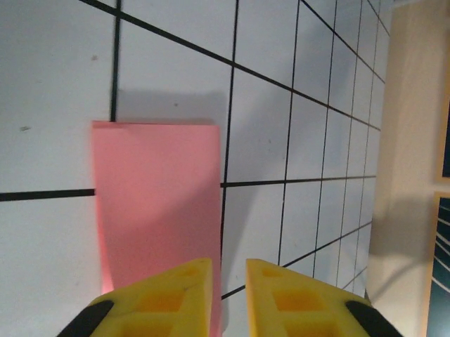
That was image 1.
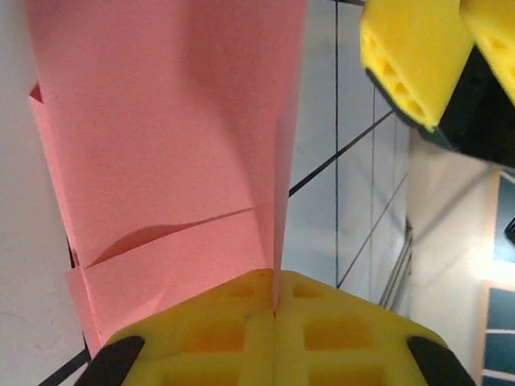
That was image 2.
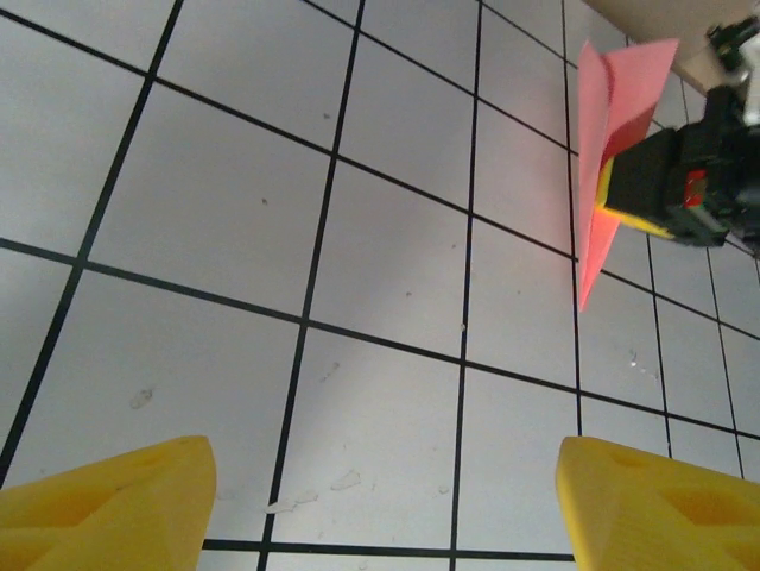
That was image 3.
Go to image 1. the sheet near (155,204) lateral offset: 47 millimeters left
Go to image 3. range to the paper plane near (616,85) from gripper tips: 333 millimeters
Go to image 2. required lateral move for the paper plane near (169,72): left
